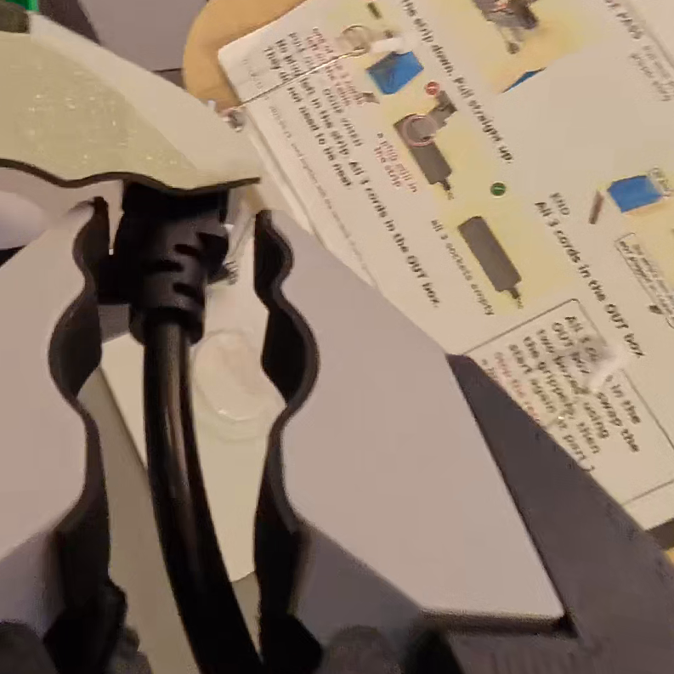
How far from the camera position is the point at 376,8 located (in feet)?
1.10

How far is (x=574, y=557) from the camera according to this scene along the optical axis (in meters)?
0.08

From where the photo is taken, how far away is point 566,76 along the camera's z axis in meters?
0.33

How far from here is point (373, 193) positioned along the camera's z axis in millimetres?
329

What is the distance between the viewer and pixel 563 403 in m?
0.33

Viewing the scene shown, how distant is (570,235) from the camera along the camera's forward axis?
32.9 cm
